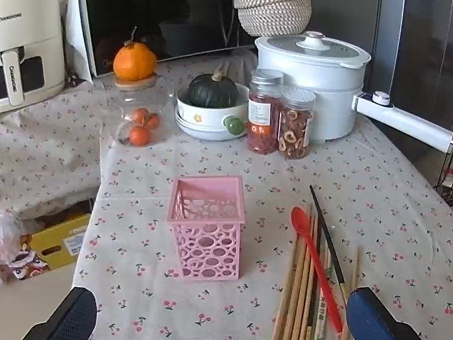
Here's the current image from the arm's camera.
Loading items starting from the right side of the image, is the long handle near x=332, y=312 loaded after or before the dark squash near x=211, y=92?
before

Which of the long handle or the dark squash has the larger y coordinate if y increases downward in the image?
the long handle

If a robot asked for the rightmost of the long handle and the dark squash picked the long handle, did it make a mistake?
no

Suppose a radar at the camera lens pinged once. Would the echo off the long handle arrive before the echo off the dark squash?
yes

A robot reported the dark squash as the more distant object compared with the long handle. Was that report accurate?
yes

